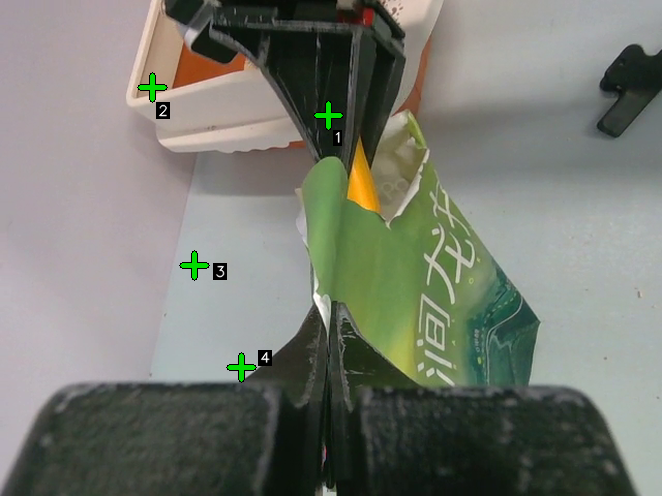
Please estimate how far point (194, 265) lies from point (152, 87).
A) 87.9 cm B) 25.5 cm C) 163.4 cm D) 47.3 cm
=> B)
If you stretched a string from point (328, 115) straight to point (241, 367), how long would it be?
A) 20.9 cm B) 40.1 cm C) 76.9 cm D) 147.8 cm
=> B)
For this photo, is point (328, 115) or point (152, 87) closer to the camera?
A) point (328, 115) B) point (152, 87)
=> A)
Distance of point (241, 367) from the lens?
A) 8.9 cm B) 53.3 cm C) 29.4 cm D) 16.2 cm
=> B)
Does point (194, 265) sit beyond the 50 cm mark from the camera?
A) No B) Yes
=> B)
